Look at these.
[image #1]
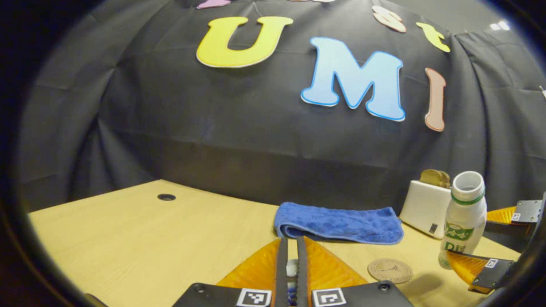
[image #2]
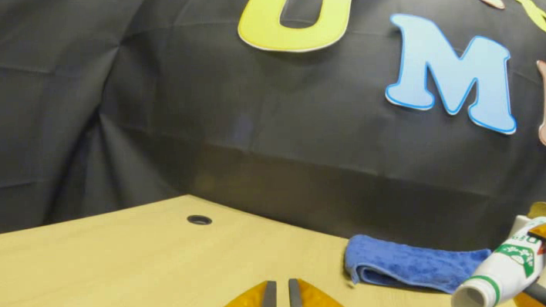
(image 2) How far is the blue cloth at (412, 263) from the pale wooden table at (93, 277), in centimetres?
55.3 cm

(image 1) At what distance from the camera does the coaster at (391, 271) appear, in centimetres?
22.0 cm

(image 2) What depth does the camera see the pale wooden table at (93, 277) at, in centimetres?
22.6 cm

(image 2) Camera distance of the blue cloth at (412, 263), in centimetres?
39.2 cm

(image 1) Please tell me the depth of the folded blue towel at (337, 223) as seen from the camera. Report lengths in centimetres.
43.9 cm

